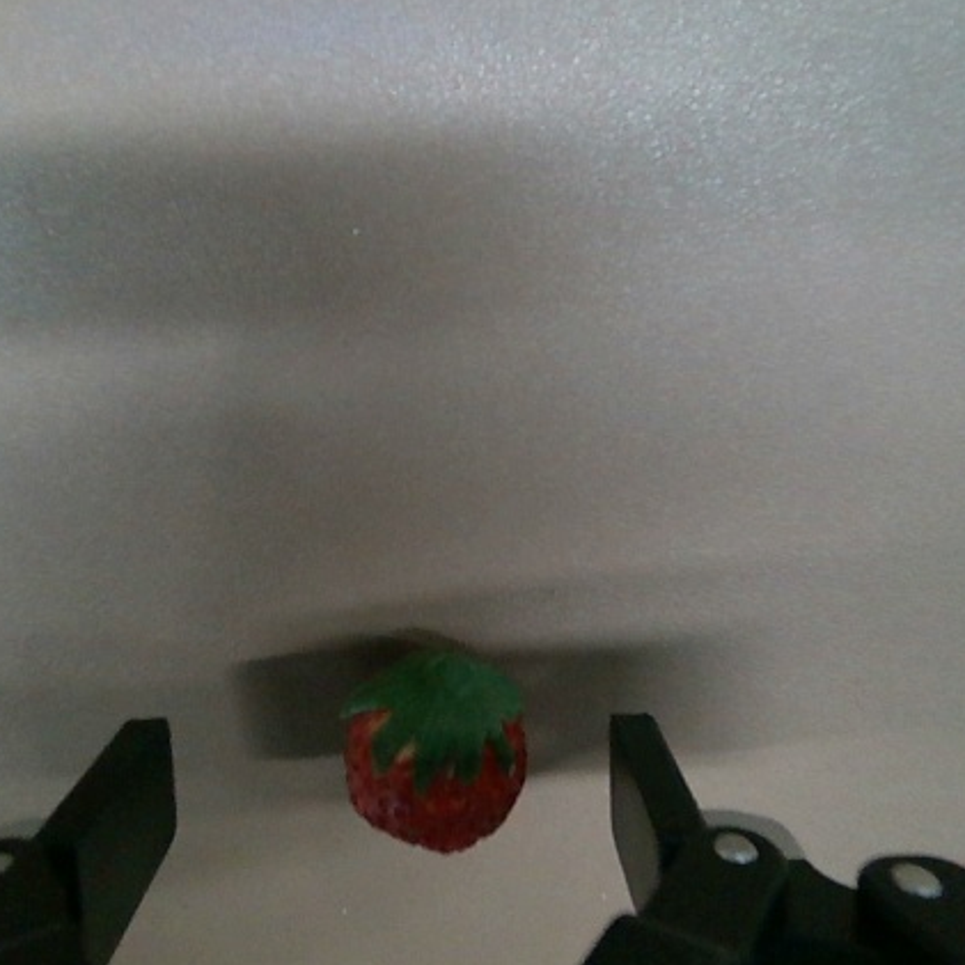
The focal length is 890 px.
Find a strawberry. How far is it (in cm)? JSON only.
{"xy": [436, 741], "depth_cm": 14.6}
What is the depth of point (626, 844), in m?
0.14
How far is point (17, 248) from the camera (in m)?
0.14
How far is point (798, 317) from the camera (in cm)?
14.7
